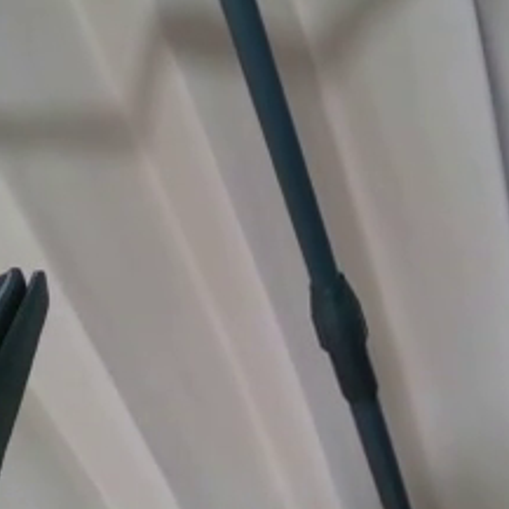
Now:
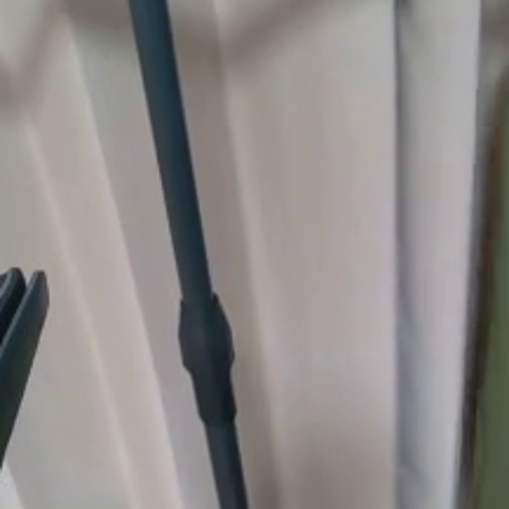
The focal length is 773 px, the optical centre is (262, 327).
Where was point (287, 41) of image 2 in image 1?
[373, 33]
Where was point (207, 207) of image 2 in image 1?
[321, 208]
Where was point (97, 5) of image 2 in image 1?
[196, 32]
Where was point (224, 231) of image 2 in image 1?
[340, 229]
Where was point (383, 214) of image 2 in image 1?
[495, 183]
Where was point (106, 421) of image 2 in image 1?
[255, 433]
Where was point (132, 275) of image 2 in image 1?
[260, 284]
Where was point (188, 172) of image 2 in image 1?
[298, 160]
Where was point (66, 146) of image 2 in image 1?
[183, 172]
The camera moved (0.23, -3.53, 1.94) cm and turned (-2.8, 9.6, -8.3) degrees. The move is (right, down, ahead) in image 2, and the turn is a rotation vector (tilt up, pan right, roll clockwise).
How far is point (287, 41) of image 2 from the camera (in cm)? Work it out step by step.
Same point in image 1: (373, 33)
Lens distortion: small
Corrected for the turn = (373, 33) rotated by (2.8, -9.6, 8.3) degrees = (288, 4)
Shift in y = 4 - 41 = -37 px
Pixels from centre = 4 - 327 = -323 px
Depth = (focal length · move down - pixels from centre · move ahead) / shift = (773 · (-3.53) - (-323) · 1.94) / (-37) = (-2728.69 - (-626.62)) / (-37) = -2102.07 / (-37) = 56.8 cm
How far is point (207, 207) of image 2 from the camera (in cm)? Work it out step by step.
Same point in image 1: (321, 208)
Lens distortion: small
Corrected for the turn = (321, 208) rotated by (2.8, -9.6, 8.3) degrees = (211, 170)
Shift in y = 170 - 207 = -37 px
Pixels from centre = 170 - 327 = -157 px
Depth = (focal length · move down - pixels from centre · move ahead) / shift = (773 · (-3.53) - (-157) · 1.94) / (-37) = (-2728.69 - (-304.58)) / (-37) = -2424.11 / (-37) = 65.5 cm
